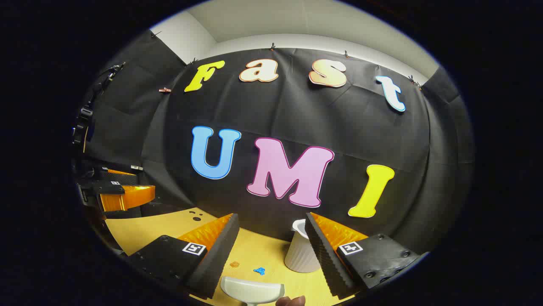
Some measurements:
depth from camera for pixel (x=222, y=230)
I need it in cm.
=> approx. 9.7 cm
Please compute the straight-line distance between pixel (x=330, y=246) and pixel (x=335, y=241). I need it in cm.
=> approx. 1.0 cm
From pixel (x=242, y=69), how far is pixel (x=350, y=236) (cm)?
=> approx. 82.3 cm
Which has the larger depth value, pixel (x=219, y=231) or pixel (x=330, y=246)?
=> pixel (x=219, y=231)
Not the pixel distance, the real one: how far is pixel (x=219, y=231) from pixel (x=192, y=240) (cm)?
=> approx. 3.2 cm
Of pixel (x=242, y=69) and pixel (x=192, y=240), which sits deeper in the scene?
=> pixel (x=242, y=69)
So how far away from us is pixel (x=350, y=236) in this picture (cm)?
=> approx. 7.2 cm
